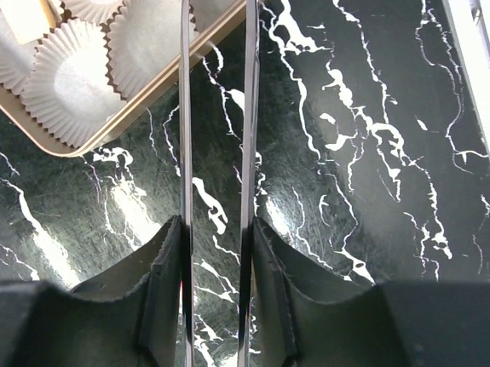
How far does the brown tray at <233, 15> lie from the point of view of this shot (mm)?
about 183 millimetres
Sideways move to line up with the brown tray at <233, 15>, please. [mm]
right: 9 millimetres
